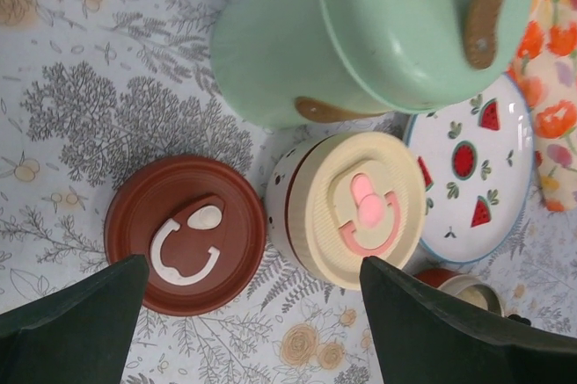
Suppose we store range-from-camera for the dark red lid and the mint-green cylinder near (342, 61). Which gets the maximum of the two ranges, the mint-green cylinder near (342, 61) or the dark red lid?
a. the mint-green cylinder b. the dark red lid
b. the dark red lid
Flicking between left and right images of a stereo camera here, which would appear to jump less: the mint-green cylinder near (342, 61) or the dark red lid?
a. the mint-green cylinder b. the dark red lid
b. the dark red lid
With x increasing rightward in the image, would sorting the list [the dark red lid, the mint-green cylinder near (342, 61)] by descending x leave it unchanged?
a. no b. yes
a. no
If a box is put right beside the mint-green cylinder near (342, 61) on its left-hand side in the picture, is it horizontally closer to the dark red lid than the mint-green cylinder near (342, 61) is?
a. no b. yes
b. yes
